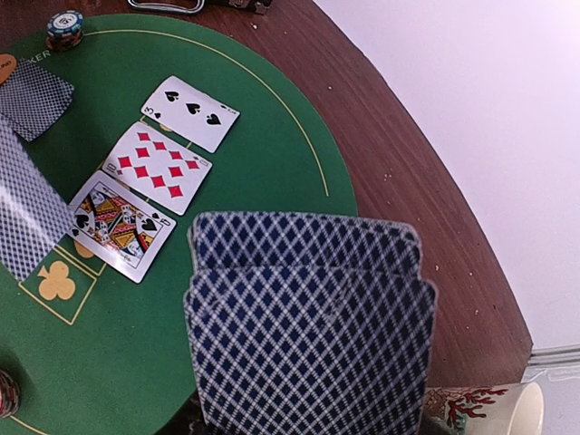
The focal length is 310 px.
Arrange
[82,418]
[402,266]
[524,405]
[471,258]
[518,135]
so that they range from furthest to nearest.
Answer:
[471,258] → [518,135] → [524,405] → [82,418] → [402,266]

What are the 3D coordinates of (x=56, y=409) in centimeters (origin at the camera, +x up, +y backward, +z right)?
(-14.5, -14.9, -17.8)

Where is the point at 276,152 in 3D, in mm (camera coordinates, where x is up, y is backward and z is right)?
(64, -313, -18)

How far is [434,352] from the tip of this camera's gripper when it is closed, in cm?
31.2

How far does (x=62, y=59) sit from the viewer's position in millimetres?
231

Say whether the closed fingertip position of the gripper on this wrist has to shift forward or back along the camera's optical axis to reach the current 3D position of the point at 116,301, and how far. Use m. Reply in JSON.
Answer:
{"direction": "forward", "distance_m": 0.110}

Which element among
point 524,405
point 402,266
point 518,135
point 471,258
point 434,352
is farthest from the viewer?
point 471,258

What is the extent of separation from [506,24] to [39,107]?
55.3 centimetres

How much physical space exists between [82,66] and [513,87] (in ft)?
1.744

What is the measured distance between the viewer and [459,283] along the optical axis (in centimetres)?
38.7

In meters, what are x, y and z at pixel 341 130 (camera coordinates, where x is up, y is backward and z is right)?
(0.105, -0.371, 0.058)

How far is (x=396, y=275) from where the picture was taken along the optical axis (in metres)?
0.064

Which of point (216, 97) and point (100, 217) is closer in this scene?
point (100, 217)

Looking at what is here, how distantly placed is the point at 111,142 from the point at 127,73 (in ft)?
0.279

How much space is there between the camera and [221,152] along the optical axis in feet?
0.933

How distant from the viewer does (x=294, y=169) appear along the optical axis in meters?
0.316

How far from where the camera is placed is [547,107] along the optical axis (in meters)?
0.302

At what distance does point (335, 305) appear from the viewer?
65mm

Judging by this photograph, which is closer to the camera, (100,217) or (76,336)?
(76,336)

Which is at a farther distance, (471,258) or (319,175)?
(471,258)

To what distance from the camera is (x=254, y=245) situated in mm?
70

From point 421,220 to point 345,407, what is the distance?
36.2cm

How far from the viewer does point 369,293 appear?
64 millimetres

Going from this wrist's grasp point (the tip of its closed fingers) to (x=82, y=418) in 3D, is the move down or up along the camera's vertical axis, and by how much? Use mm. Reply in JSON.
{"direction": "down", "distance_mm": 97}

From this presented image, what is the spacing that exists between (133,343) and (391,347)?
208 millimetres

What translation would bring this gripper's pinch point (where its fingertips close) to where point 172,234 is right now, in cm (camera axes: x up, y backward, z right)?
(3.9, -14.7, -10.1)

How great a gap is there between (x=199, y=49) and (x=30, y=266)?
11.46 inches
